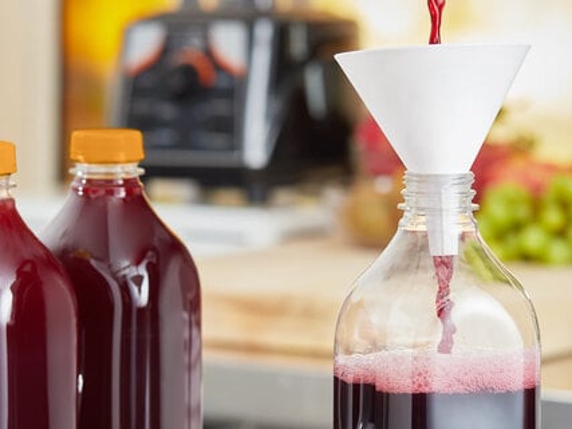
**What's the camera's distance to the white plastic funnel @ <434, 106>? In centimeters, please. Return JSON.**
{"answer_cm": 132.2}

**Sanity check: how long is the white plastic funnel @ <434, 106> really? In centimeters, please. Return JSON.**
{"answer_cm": 10.1}

